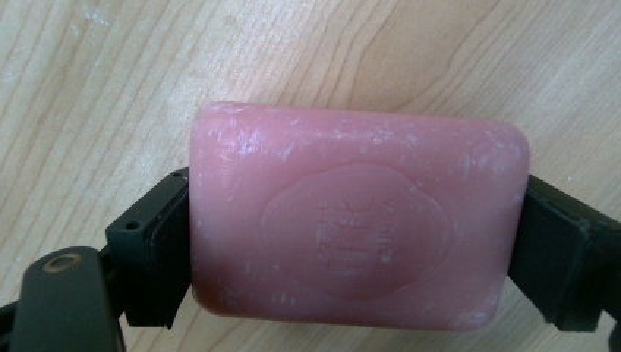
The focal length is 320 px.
Input: the pink soap bar, width
(in centimetres)
Output: ~4.7 cm
Input: How much length does the pink soap bar have? (in centimetres)
Output: ~7.2 cm
